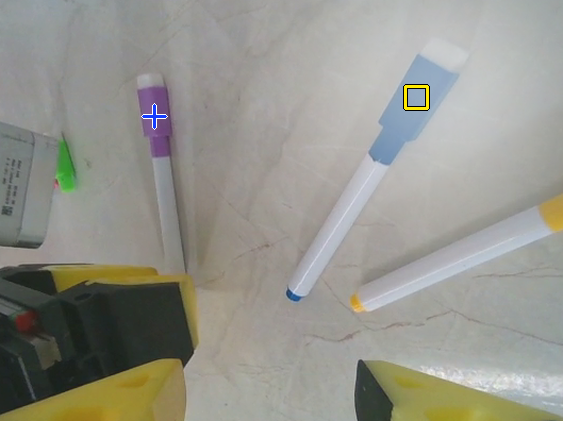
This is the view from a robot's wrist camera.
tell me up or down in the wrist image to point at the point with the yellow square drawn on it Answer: Up.
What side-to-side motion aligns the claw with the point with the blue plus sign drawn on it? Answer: 0.058 metres left.
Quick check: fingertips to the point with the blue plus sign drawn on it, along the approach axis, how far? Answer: 0.146 metres.
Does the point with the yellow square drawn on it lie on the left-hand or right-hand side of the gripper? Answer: Right.
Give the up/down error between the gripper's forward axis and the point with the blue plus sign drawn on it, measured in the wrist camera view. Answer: 0.028 metres up.
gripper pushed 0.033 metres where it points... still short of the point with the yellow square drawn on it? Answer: Yep.
